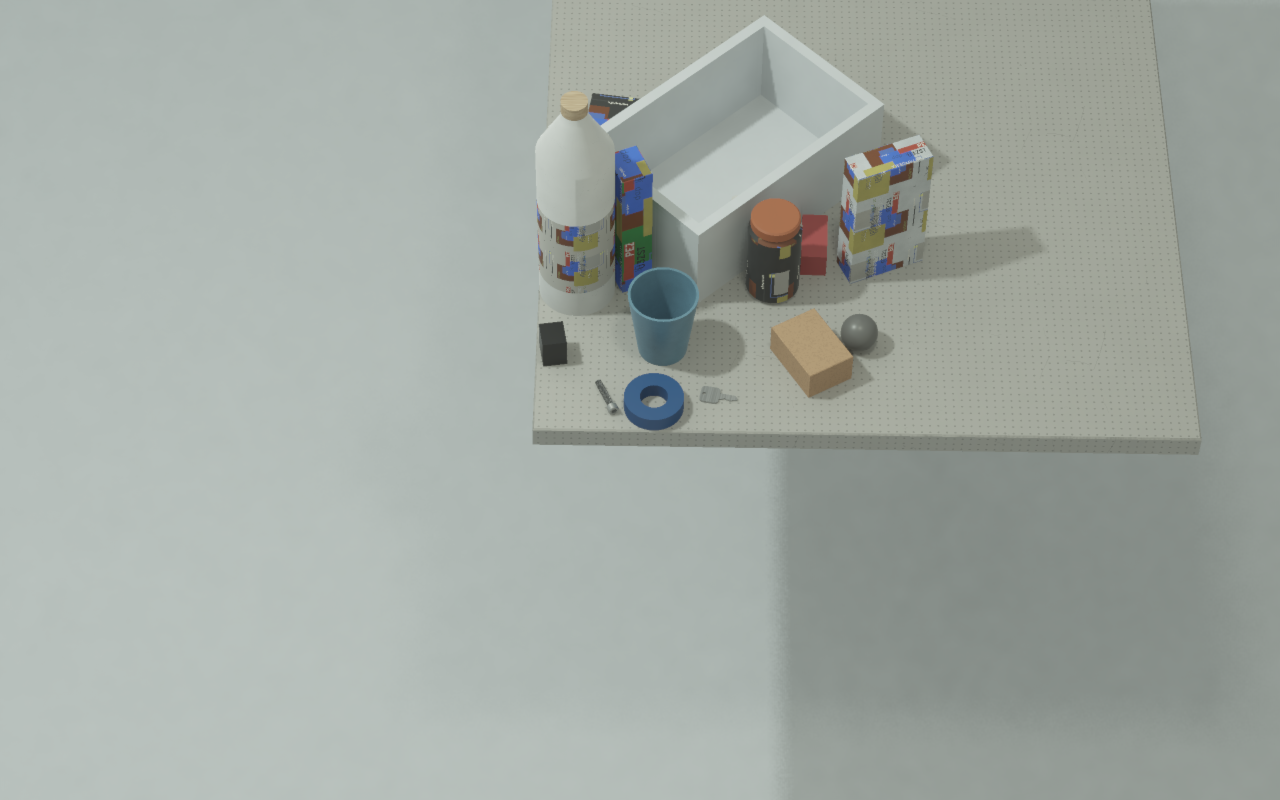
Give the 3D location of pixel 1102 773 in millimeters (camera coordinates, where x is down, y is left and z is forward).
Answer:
(486, -602, 4223)

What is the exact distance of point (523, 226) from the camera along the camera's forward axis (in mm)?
4810

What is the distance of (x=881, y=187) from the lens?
365.5 centimetres

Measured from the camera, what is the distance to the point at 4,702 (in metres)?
4.284

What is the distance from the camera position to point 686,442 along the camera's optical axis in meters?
3.648

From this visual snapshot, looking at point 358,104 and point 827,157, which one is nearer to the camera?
point 827,157

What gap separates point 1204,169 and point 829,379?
4.668ft

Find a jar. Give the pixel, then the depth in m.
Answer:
(774, 251), 3.671 m

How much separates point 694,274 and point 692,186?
18.3cm

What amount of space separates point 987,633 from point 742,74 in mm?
912

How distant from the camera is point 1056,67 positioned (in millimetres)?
3988

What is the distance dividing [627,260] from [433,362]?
97.8cm

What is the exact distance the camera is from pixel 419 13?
508.6 cm

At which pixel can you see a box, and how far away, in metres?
(884, 208), 3.686 metres

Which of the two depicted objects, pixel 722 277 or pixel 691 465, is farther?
pixel 691 465

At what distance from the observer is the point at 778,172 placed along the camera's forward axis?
3.715 metres

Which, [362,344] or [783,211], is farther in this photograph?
[362,344]

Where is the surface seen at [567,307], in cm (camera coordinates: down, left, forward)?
(-10.6, 8.3, 372.7)

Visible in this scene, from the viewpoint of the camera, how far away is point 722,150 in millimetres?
3895
